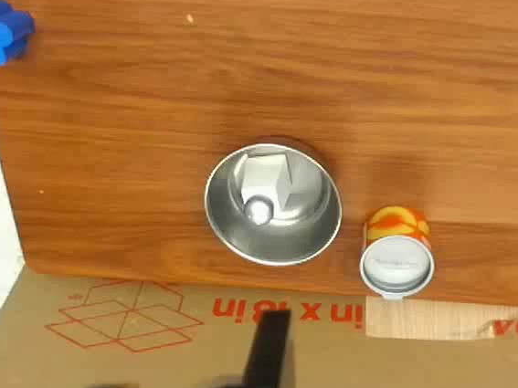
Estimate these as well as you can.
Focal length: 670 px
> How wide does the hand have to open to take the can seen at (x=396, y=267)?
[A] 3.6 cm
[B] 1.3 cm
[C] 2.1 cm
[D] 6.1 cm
D
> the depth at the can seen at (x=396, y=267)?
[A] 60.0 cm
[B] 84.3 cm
A
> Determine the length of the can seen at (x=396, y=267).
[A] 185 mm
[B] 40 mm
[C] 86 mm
C
